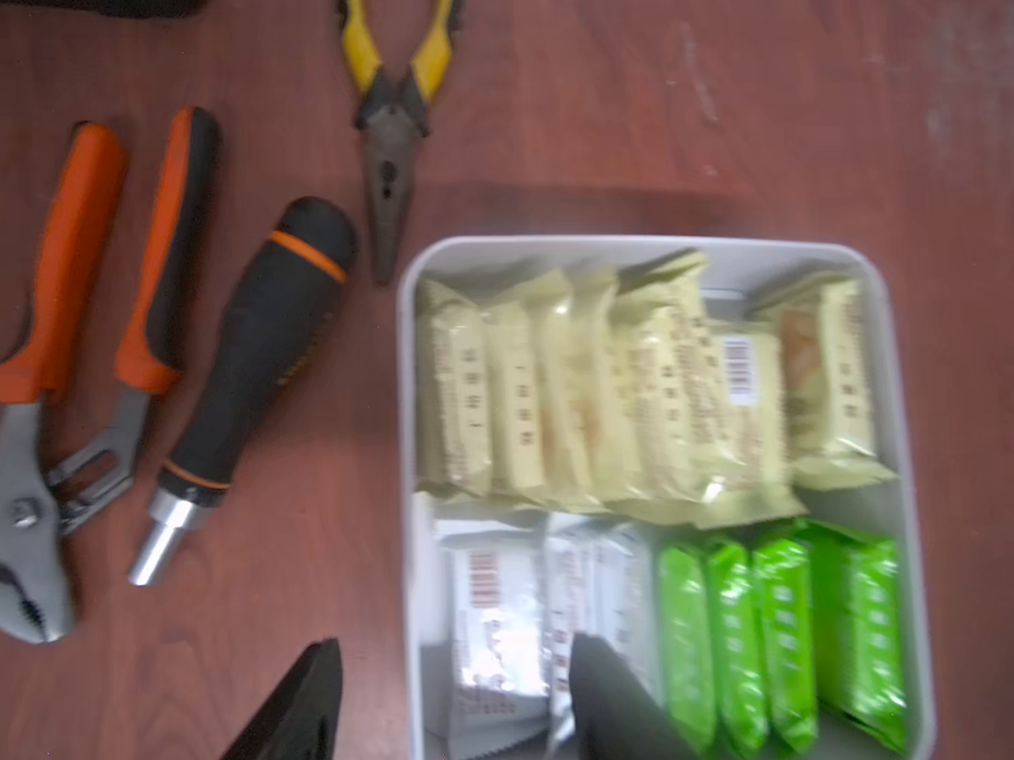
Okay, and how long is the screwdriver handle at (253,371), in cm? about 11.9 cm
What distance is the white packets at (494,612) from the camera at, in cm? about 18.5 cm
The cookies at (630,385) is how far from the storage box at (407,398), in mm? about 85 mm
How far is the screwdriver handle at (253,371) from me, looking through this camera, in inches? about 6.8 in
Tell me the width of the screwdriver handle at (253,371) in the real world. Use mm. about 31 mm
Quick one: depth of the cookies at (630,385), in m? about 0.177 m
